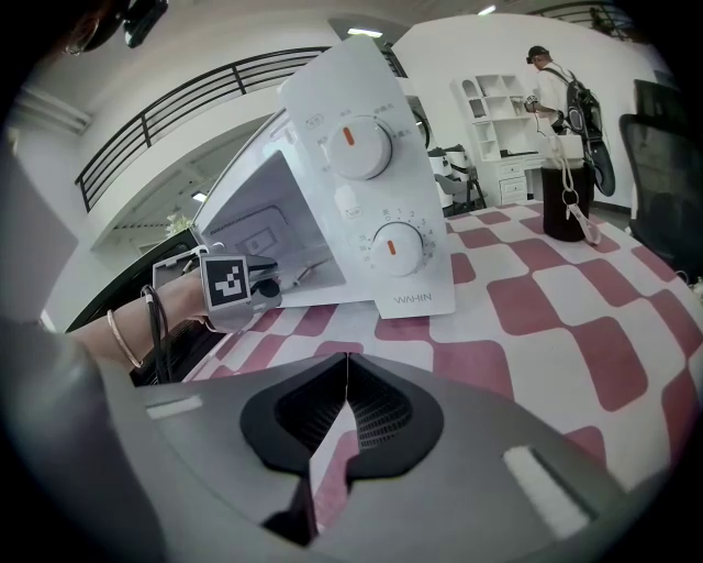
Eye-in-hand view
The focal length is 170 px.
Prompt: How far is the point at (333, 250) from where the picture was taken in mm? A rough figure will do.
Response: 189

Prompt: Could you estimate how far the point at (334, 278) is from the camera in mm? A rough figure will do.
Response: 247

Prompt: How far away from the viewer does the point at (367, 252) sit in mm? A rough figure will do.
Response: 138

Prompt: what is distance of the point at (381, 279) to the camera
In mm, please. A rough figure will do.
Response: 151

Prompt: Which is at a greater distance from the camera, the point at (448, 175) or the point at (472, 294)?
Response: point at (448, 175)

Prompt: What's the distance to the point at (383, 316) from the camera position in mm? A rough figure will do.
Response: 178

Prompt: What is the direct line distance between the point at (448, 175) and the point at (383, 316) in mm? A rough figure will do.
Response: 2706

